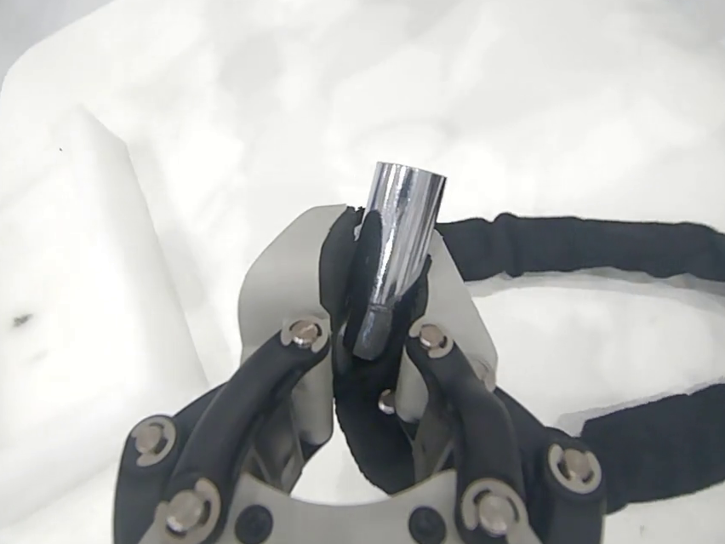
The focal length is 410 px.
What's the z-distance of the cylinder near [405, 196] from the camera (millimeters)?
103 millimeters
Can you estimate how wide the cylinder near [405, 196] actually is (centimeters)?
1.8 centimeters
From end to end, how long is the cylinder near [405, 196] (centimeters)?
5.1 centimeters
